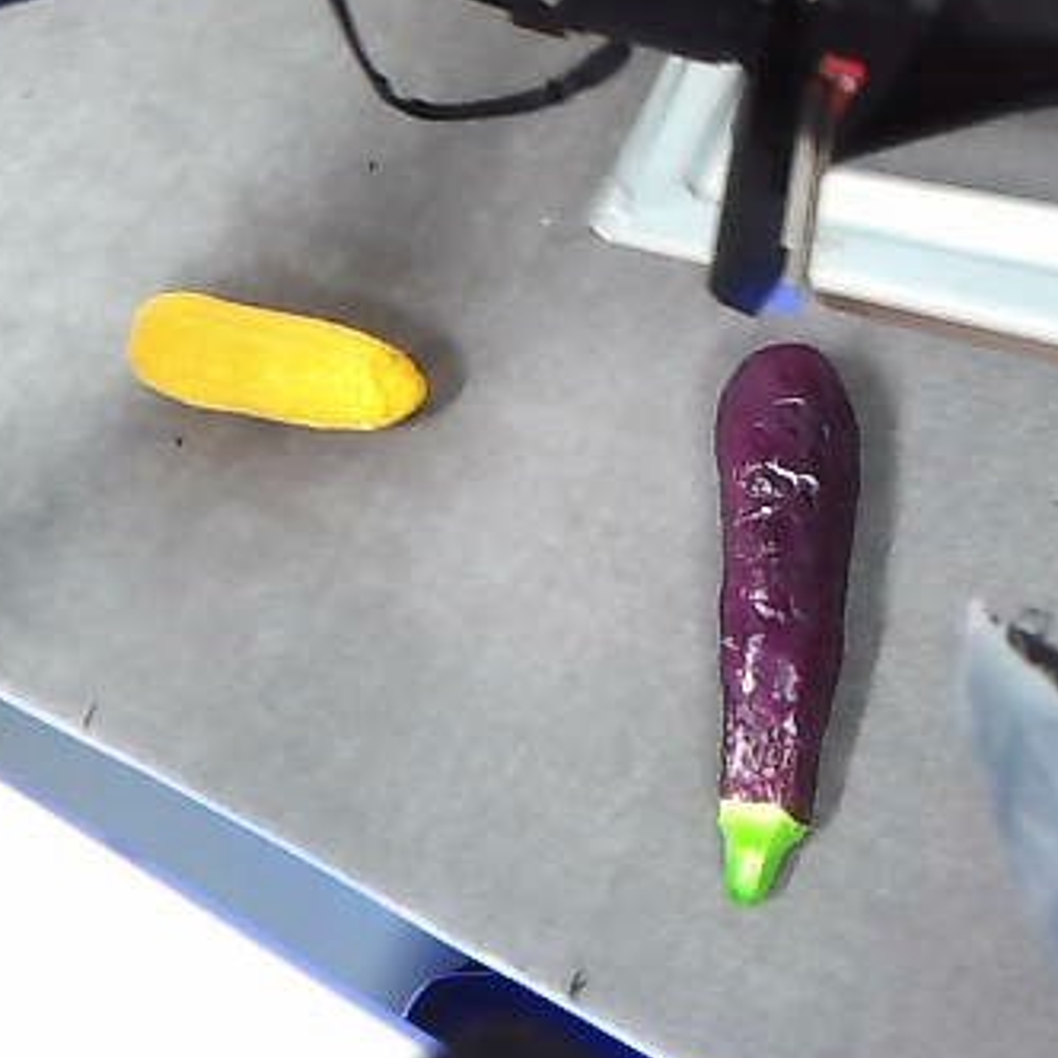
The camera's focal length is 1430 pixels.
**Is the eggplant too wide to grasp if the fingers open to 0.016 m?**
Yes.

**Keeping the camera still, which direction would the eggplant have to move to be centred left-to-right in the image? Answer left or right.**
left

